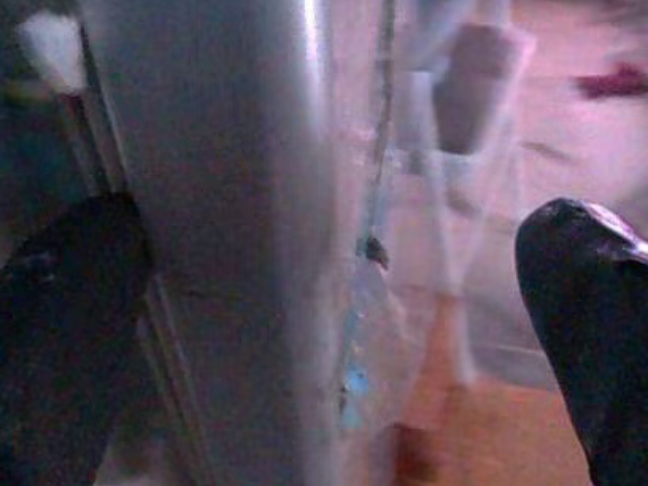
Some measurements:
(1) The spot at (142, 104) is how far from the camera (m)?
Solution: 0.079
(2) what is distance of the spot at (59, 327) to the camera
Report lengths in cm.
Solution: 6.9
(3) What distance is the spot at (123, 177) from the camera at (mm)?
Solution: 92
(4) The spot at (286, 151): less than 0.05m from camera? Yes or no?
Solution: no
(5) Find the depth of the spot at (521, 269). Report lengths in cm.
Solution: 10.3
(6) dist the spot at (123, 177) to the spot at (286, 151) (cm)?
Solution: 2.5
